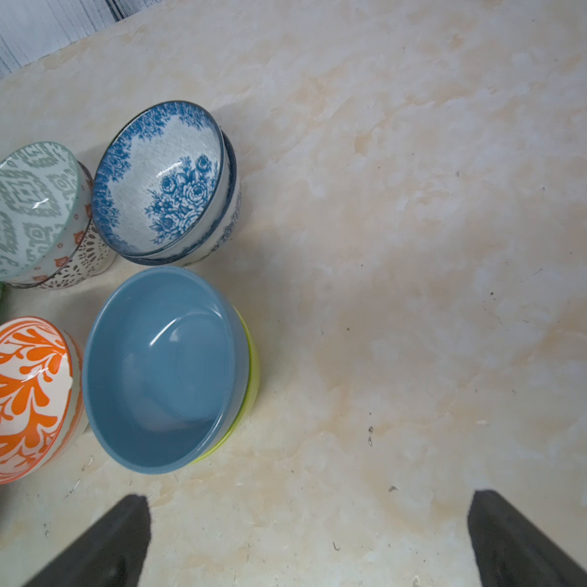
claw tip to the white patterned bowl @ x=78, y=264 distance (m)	0.272
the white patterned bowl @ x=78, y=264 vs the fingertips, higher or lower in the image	higher
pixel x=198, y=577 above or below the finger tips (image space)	below
